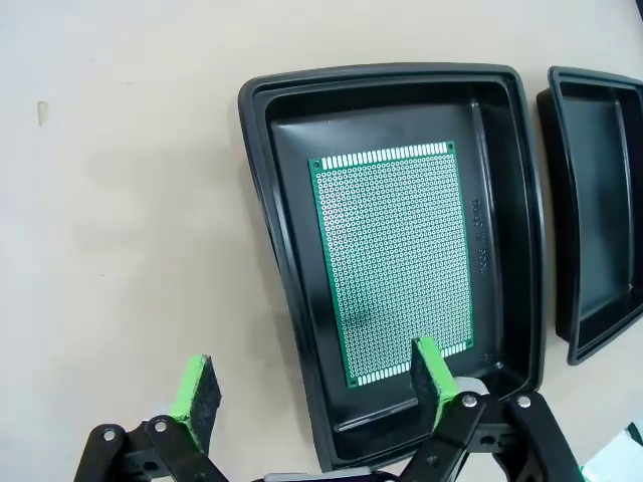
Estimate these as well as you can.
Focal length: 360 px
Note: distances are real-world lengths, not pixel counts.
The segment joining point (342, 400) and point (253, 298) has a length of 7.4 cm.
As far as I can tell, point (342, 400) is 18.3 cm from the camera.
From the viewpoint of this photo, point (446, 234) is 18.6 cm away.
Seen from the camera, point (286, 449) lies at a depth of 18.1 cm.
The Euclidean distance from point (286, 449) to point (446, 234) measures 14.8 cm.
In camera coordinates, point (131, 31) has a depth of 13.8 cm.
As far as I can tell, point (191, 108) is 15.1 cm from the camera.
The camera is separated from point (36, 383) by 14.5 cm.
